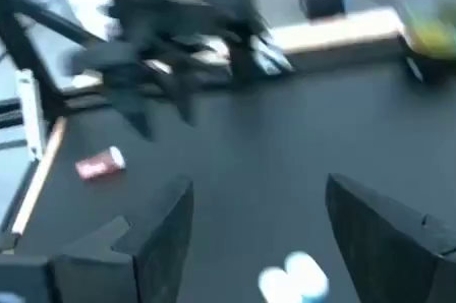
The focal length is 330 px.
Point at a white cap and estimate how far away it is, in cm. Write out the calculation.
Location: (308, 277)
Opposite edges: (294, 283), (319, 267)
Size in the image = √((319 - 294)² + (283 - 267)²) = 30 px
Real size ≈ 2.5 cm
Distance = focal length · real size / size in the image = 330 · 2.5 / 30 = 27.5 cm
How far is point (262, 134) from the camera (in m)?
0.503
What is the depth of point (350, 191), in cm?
8.9
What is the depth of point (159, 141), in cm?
52.3
